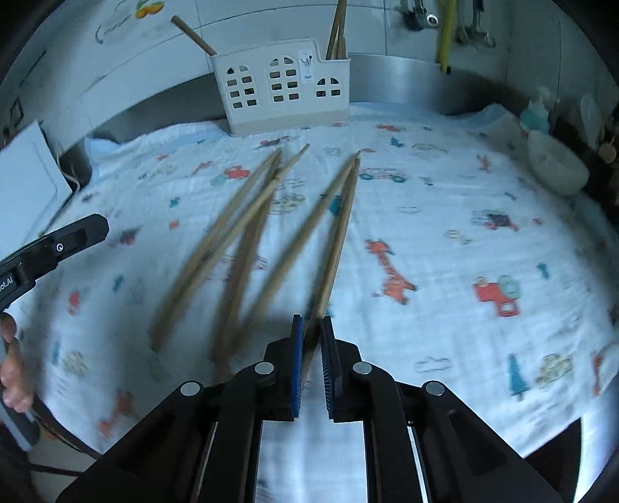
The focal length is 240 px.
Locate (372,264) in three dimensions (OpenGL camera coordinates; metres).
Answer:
(0.043, -0.001, -0.156)

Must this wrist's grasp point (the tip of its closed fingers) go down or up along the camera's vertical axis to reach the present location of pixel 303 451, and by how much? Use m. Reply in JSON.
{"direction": "down", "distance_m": 0.056}

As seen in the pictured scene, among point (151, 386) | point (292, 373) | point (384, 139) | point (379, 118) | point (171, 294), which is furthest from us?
point (379, 118)

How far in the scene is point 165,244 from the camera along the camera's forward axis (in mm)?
189

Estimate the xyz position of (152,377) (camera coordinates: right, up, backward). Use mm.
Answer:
(-101, -74, -118)

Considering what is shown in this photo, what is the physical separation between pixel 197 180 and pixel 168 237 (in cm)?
9.4

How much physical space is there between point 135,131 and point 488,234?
0.608 m

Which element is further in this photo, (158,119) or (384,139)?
(158,119)

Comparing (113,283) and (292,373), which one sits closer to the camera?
(292,373)

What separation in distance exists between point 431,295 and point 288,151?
22.6 centimetres

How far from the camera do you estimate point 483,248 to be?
0.155m

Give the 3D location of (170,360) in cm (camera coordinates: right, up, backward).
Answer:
(-8.9, -6.3, -12.5)

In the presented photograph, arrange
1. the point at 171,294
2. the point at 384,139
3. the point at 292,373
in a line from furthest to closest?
the point at 384,139, the point at 171,294, the point at 292,373

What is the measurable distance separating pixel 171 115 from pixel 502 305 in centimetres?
56.0

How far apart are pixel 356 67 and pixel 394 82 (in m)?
0.079

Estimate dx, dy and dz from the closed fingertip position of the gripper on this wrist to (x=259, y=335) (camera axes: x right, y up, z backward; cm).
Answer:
(-3.0, -0.6, -0.4)

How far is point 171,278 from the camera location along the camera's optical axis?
165 millimetres

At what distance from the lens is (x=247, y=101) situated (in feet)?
0.921

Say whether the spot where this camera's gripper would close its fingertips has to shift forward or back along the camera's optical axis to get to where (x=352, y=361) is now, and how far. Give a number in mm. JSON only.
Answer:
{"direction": "back", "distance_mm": 43}

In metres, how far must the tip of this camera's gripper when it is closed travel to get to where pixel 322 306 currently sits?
0.016

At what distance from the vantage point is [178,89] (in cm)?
30.8

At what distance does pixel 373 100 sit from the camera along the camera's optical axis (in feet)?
1.188

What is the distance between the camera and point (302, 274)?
0.513 feet

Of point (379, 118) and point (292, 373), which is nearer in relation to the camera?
point (292, 373)

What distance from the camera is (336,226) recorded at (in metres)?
0.180

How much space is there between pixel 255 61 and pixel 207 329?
1.056ft

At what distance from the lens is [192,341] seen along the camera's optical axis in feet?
0.437
